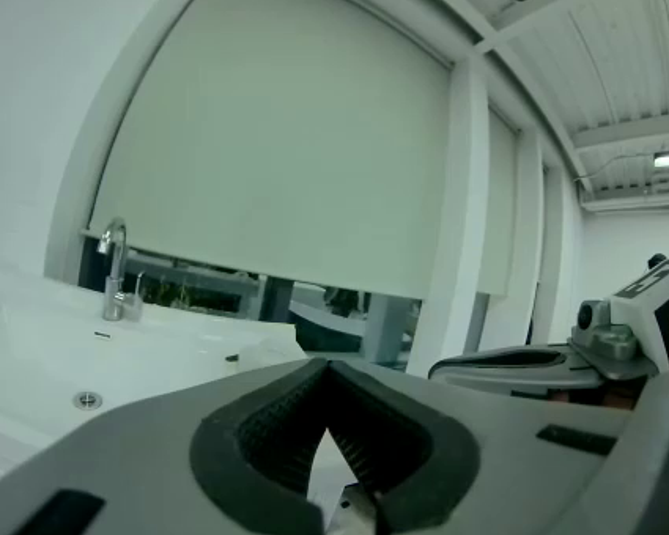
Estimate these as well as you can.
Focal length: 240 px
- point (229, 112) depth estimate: 72 centimetres
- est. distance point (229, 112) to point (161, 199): 40 centimetres
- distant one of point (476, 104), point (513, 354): point (476, 104)
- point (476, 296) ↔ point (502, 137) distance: 131 centimetres
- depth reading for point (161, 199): 67 centimetres
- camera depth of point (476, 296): 180 centimetres
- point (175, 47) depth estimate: 57 centimetres
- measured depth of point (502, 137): 153 centimetres
